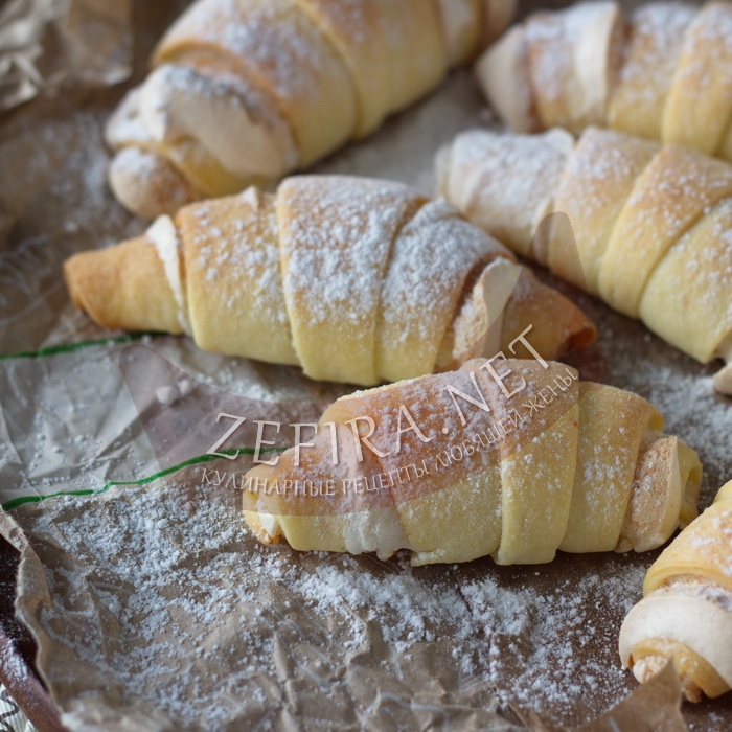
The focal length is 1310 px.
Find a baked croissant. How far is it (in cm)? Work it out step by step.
Location: (327, 280)
Opposite edges: (68, 264), (582, 314)
Apparent size = √((582 − 68)² + (314 − 264)²) = 516 px
Physical size ≈ 9.7 cm
Distance = focal length × physical size ÷ apparent size = 1310 × 9.7 ÷ 516 = 24.6 cm
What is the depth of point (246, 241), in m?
0.25
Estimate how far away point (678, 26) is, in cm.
28.1
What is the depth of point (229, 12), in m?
0.29
